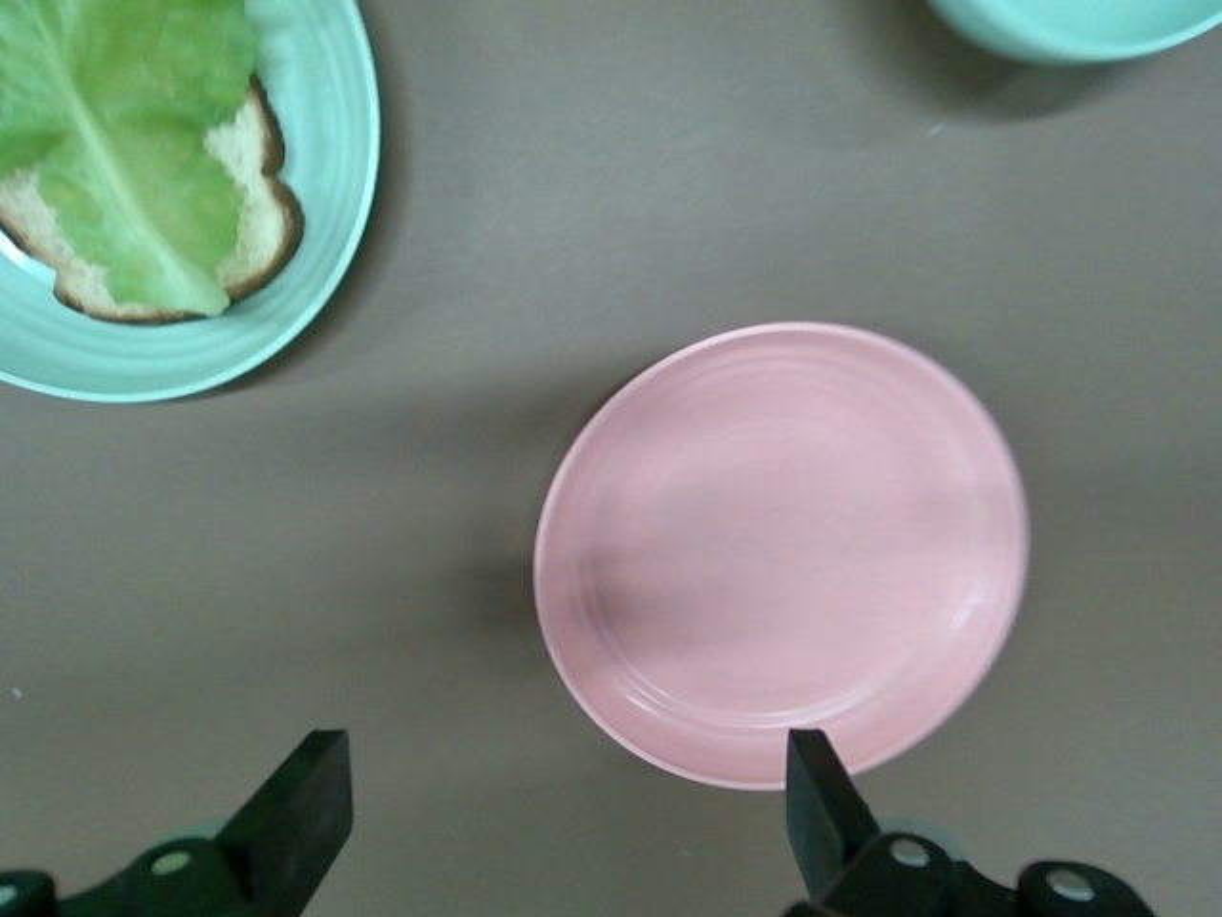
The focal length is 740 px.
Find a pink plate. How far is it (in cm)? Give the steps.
Position in the image: (783, 543)
Edge pixels: (536, 604), (1025, 504)
Span in pixels = √((1025 - 536)² + (604 - 504)²) = 499 px
True span ≈ 19.8 cm
Distance = focal length · true span / span in pixels = 740 · 19.8 / 499 = 29.4 cm
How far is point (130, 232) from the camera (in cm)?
23.1
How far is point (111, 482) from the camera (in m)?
0.299
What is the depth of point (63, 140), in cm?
23.7
